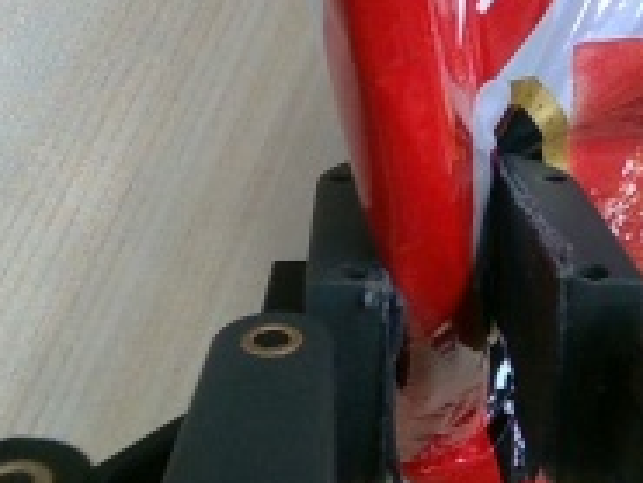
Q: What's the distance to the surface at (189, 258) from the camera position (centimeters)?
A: 13.4 centimetres.
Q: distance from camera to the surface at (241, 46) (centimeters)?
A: 14.4 centimetres.
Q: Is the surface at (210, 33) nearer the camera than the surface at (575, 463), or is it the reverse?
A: The surface at (575, 463).
